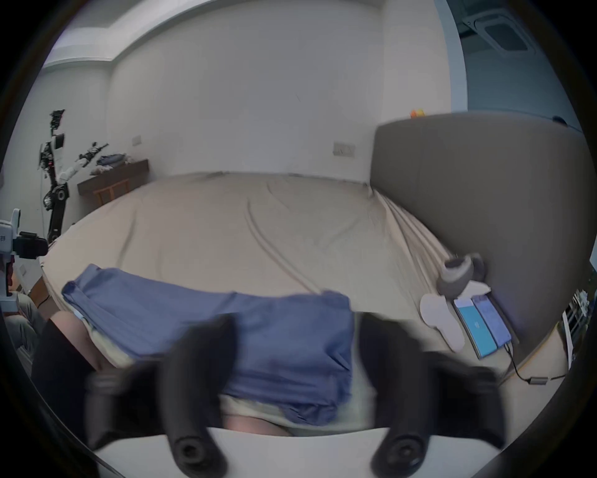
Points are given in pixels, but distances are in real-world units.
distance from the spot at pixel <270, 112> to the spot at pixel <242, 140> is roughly 12.8 inches
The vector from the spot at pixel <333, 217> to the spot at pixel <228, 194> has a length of 22.7 inches.
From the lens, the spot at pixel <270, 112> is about 45.3 inches away.
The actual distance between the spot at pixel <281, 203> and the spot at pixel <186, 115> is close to 54.1 inches.
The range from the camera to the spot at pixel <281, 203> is 31.3 inches.
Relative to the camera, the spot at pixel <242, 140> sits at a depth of 49.8 inches.
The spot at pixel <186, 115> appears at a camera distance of 44.2 inches.
